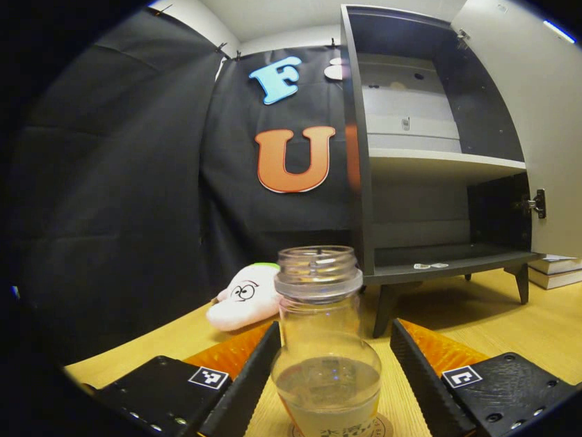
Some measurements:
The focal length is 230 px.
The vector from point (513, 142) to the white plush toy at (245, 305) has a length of 652 mm.
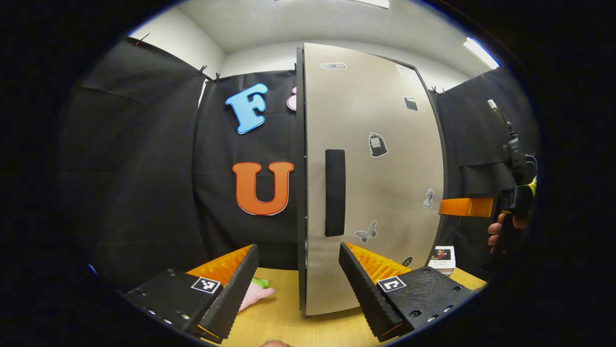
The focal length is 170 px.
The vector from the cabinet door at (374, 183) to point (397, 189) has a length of 59 mm.
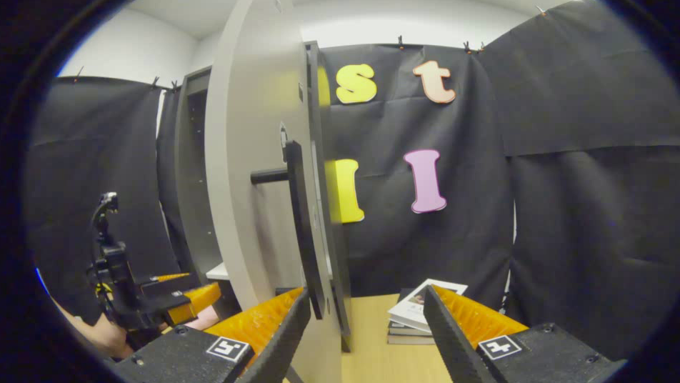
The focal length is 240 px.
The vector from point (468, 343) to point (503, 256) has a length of 1152 mm.
